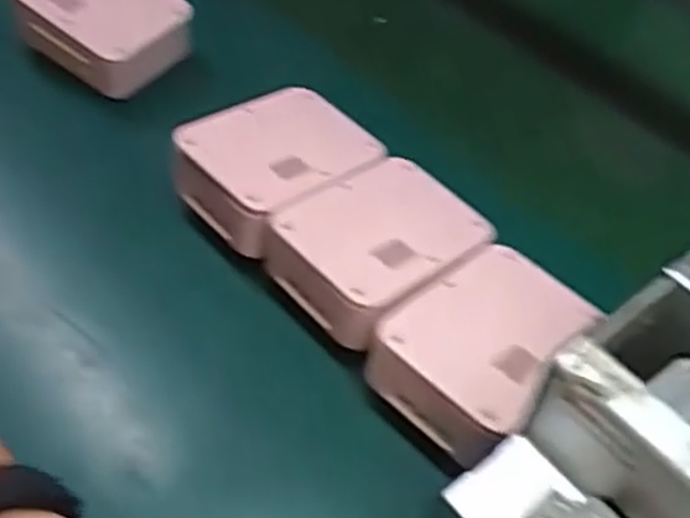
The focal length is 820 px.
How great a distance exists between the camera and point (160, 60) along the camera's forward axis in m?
0.640

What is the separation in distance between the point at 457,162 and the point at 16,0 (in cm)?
50.2

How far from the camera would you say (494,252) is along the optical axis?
530 mm

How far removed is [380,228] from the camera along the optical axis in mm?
528

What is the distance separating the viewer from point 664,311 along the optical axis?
1.353 feet

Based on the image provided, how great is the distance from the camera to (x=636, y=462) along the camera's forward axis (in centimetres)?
35.8

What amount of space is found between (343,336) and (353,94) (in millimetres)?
486

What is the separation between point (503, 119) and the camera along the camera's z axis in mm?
881

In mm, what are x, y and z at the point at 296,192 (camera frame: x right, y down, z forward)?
(-32, -44, 548)

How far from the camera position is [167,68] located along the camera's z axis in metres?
0.652

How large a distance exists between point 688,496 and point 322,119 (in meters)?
0.362

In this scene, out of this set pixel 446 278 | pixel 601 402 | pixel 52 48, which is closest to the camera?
pixel 601 402

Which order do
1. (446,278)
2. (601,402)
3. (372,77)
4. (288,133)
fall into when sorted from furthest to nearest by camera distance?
(372,77), (288,133), (446,278), (601,402)

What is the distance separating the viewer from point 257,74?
907mm

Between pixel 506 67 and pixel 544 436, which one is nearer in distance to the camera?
pixel 544 436

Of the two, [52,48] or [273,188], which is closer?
[273,188]

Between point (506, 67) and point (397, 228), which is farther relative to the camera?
point (506, 67)

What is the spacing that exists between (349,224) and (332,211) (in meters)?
0.016

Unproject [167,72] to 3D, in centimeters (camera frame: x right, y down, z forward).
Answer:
(-14.3, -15.0, 66.1)

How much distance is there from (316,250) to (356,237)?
0.028m

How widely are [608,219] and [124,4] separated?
0.459m

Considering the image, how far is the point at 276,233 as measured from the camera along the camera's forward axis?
0.520m

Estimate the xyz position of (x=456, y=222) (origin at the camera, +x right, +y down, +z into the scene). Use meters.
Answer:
(0.073, -0.024, 0.538)
